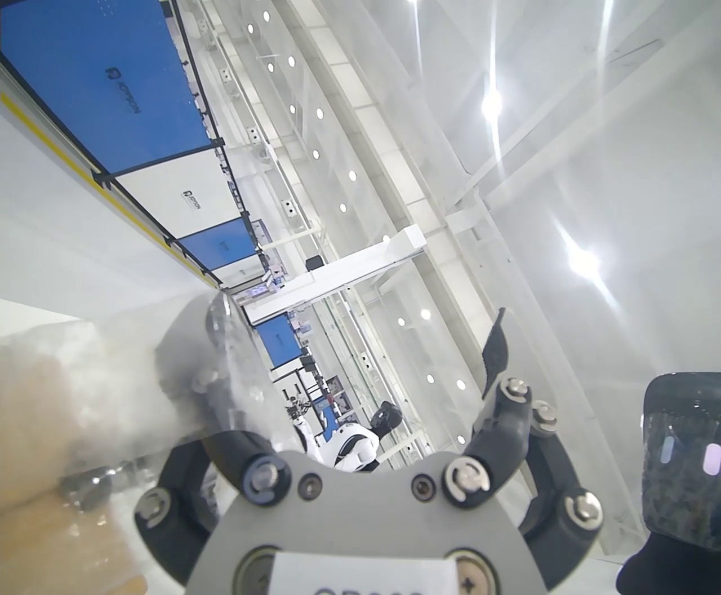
Query: Give me the range from the camera to the spot at [152, 503].
Result: 0.06 m.
Query: Can you estimate how far the spot at [337, 449] is from the spot at [141, 146]?
Result: 2.92 m.
Query: ok so the spot at [169, 234] and the spot at [158, 409], which one is further away from the camera in this shot
Result: The spot at [169, 234].
Query: What distance is there between the spot at [158, 409] and the spot at [546, 443]?
Result: 0.11 m.
Query: Estimate the true distance between the spot at [106, 226] and the spot at [152, 503].
Result: 3.14 m.
